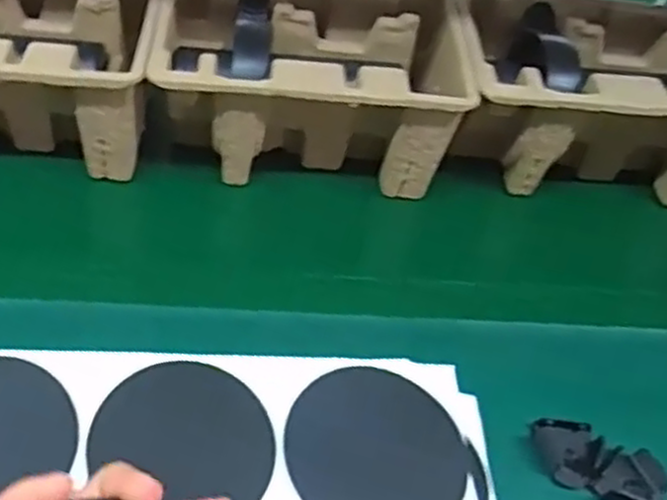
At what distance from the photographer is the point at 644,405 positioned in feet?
1.713

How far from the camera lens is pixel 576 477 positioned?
1.503 ft

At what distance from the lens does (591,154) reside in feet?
2.092

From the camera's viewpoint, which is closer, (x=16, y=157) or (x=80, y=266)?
(x=16, y=157)

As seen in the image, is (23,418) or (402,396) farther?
(402,396)

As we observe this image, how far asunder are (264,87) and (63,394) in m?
0.240

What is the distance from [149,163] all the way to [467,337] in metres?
0.282

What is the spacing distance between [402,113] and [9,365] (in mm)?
307

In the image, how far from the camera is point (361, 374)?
1.419 ft

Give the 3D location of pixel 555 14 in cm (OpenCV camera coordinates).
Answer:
(17.6, -18.9, 61.9)

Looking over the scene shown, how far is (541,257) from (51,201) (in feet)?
1.315

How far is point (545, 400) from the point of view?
538 mm

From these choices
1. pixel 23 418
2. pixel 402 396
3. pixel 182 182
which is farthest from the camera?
pixel 182 182

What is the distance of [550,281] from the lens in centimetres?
63.5

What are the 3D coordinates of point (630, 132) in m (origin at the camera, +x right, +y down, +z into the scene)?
(0.229, -0.092, 0.614)

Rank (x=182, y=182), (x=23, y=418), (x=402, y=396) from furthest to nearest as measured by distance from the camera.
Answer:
1. (x=182, y=182)
2. (x=402, y=396)
3. (x=23, y=418)

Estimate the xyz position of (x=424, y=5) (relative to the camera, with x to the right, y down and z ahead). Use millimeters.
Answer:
(72, -196, 606)

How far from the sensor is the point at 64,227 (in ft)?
1.985

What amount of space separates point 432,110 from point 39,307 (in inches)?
11.78

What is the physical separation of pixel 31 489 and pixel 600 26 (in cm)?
55.5

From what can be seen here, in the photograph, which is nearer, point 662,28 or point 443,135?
point 443,135

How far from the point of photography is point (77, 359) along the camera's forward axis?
403mm

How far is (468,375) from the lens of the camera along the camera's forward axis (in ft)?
1.805
